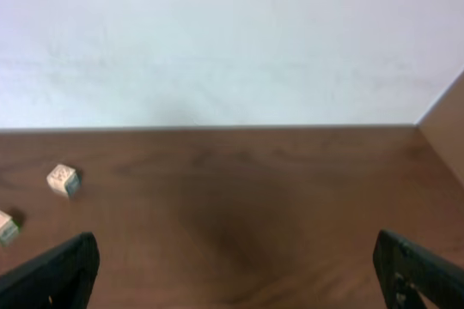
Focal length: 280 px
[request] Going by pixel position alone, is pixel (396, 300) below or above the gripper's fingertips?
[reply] Pixel (396, 300) appears below the gripper's fingertips in the photo.
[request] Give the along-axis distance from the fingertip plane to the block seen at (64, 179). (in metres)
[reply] 0.297 metres or so.
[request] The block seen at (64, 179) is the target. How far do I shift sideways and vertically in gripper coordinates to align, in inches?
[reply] In gripper coordinates, pointing the fingers straight at the block seen at (64, 179) calls for a shift of 10.2 inches to the left and 5.6 inches down.
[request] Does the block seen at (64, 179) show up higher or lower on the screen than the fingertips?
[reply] In the shot, the block seen at (64, 179) appears higher than the fingertips.
